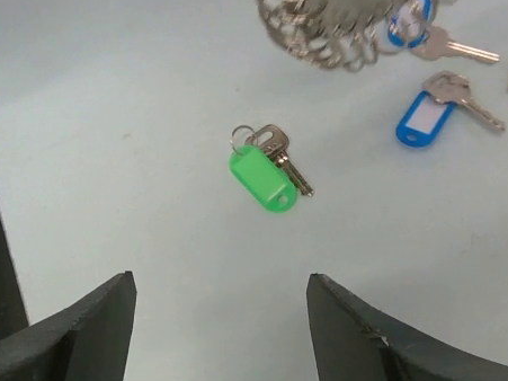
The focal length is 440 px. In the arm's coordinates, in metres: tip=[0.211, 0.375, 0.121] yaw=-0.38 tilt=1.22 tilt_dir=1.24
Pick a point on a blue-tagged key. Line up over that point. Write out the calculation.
Blue-tagged key: at (404, 21)
Where the gripper would land: (246, 322)
Offset right in the image ≈ 0.106 m
Offset up in the image ≈ 0.185 m
Image right, in the arm's axes = (cos(yaw), sin(yaw)) = (cos(-0.38), sin(-0.38)) = (0.929, -0.371)
Image up, in the arm's axes = (-sin(yaw), cos(yaw)) = (0.371, 0.929)
Move = offset right · image right + offset up · image up = 0.106 · (0.929, -0.371) + 0.185 · (0.371, 0.929) = (0.167, 0.133) m
New position = tip + move = (0.211, 0.375) + (0.167, 0.133) = (0.378, 0.508) m
Length of the move = √(0.167² + 0.133²) = 0.213 m
Lined up before moving (within 0.02 m)? 0.213 ≥ 0.02, so no
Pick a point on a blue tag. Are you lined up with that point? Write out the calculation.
Blue tag: at (425, 118)
Where the gripper would land: (246, 322)
Offset right in the image ≈ 0.108 m
Offset up in the image ≈ 0.113 m
Image right, in the arm's axes = (cos(yaw), sin(yaw)) = (cos(-0.38), sin(-0.38)) = (0.929, -0.371)
Image up, in the arm's axes = (-sin(yaw), cos(yaw)) = (0.371, 0.929)
Move = offset right · image right + offset up · image up = 0.108 · (0.929, -0.371) + 0.113 · (0.371, 0.929) = (0.142, 0.065) m
New position = tip + move = (0.211, 0.375) + (0.142, 0.065) = (0.353, 0.440) m
Length of the move = √(0.142² + 0.065²) = 0.156 m
Lined up (within 0.02 m)? 0.156 ≥ 0.02, so no
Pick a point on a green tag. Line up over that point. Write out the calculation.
Green tag: at (267, 183)
Where the gripper would land: (246, 322)
Offset right in the image ≈ 0.014 m
Offset up in the image ≈ 0.080 m
Image right, in the arm's axes = (cos(yaw), sin(yaw)) = (cos(-0.38), sin(-0.38)) = (0.929, -0.371)
Image up, in the arm's axes = (-sin(yaw), cos(yaw)) = (0.371, 0.929)
Move = offset right · image right + offset up · image up = 0.014 · (0.929, -0.371) + 0.080 · (0.371, 0.929) = (0.043, 0.069) m
New position = tip + move = (0.211, 0.375) + (0.043, 0.069) = (0.254, 0.444) m
Length of the move = √(0.043² + 0.069²) = 0.081 m
Lined up before moving (within 0.02 m)? 0.081 ≥ 0.02, so no
